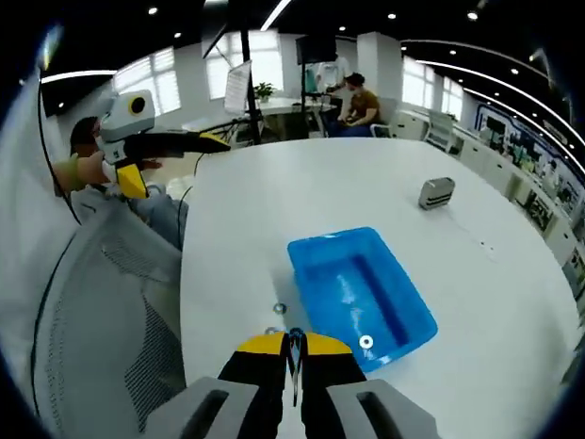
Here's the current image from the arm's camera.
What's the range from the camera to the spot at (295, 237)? 32cm
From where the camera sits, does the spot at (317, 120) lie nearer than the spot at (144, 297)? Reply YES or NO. NO
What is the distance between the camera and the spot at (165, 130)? 21cm
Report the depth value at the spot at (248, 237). 32cm
